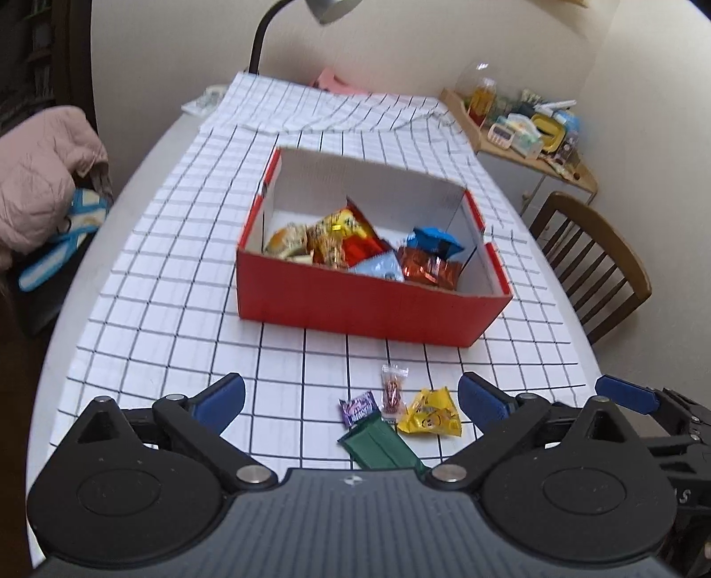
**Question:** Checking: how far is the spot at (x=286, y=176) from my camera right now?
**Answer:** 17.5 in, roughly.

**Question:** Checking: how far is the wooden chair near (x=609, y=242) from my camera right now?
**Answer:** 31.1 in, roughly.

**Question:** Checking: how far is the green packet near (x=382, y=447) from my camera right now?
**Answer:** 11.5 in, roughly.

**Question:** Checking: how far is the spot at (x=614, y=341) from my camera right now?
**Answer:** 35.8 in, roughly.

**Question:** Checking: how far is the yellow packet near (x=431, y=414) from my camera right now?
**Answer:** 11.9 in, roughly.

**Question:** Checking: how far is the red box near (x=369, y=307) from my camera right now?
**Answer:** 13.1 in, roughly.

